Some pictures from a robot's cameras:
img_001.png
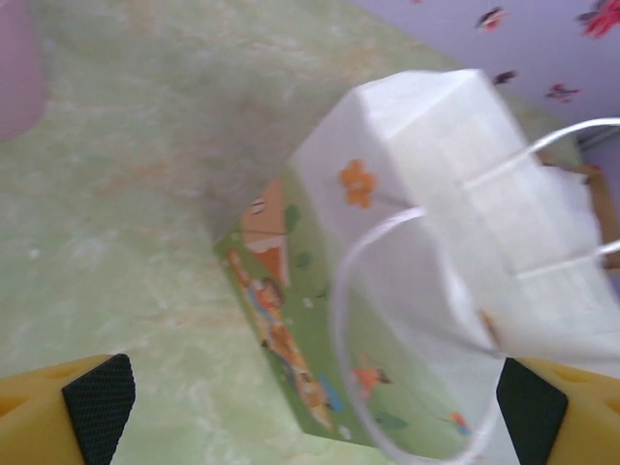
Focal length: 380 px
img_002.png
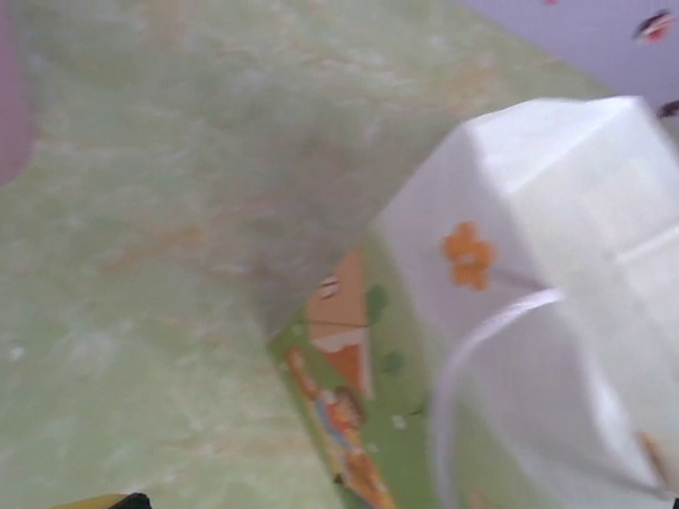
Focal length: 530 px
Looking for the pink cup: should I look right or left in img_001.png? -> left
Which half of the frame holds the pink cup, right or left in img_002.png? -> left
